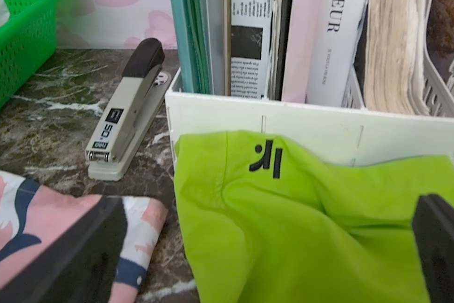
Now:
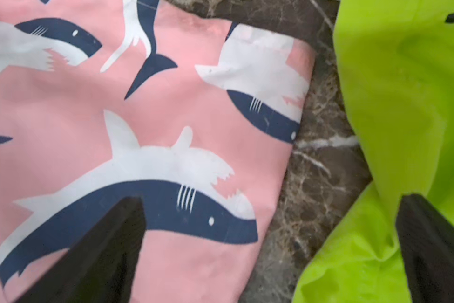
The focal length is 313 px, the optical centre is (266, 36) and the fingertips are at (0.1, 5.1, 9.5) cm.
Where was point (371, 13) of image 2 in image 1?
[194, 161]
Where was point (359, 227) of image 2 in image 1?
out of view
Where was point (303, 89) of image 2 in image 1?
[153, 238]
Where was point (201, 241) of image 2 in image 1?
out of view
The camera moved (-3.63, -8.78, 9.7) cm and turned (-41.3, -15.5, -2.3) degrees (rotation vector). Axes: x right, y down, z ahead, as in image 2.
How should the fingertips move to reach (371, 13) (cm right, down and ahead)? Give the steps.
Match in image 1: (194, 161)
Lens distortion: small, but non-square pixels can throw off triangulation
Depth by eye: about 15.5 cm
Right of the camera = (x - centre x) * depth / focal length = (371 - 266) * 15.5 / 313 = 5.2 cm
Down from the camera = (y - centre y) * depth / focal length = (13 - 36) * 15.5 / 313 = -1.1 cm
From the fingertips = (right, down, depth) - fingertips = (5.2, -1.1, 15.5) - (0.1, 5.1, 9.5) = (5.1, -6.2, 6.0) cm
Between the fingers? no
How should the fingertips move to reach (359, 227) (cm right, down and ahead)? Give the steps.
Match in image 1: out of view, so can't triangulate
Depth by eye: about 15.8 cm
Right of the camera: about 4.7 cm
Down from the camera: about 9.0 cm
From the fingertips = (right, down, depth) - fingertips = (4.7, 9.0, 15.8) - (0.1, 5.1, 9.5) = (4.6, 3.9, 6.3) cm
Between the fingers? no
